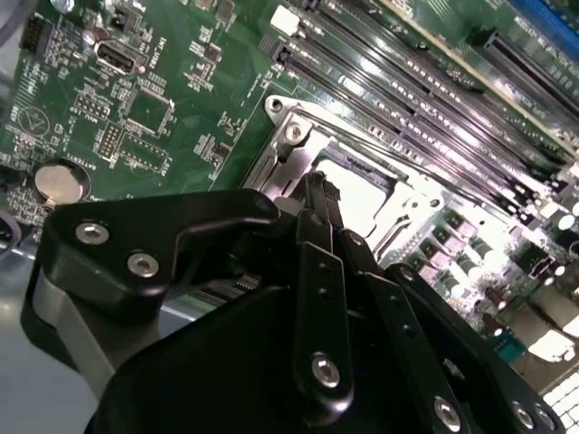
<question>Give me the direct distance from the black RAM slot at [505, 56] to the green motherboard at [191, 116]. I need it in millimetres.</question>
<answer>131 mm</answer>
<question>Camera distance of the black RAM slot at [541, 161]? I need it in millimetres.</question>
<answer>172 mm</answer>
